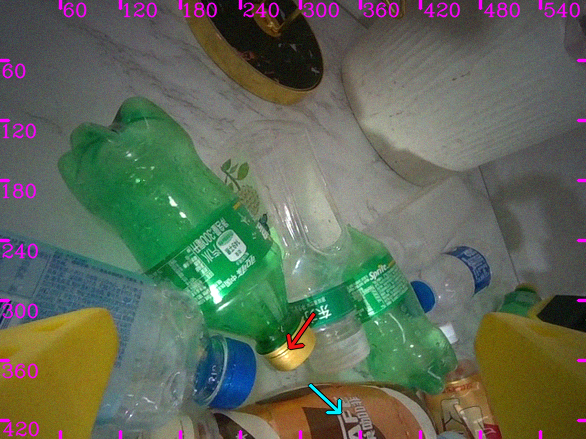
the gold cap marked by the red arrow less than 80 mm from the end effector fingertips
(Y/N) N
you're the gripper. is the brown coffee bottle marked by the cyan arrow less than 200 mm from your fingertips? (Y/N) Y
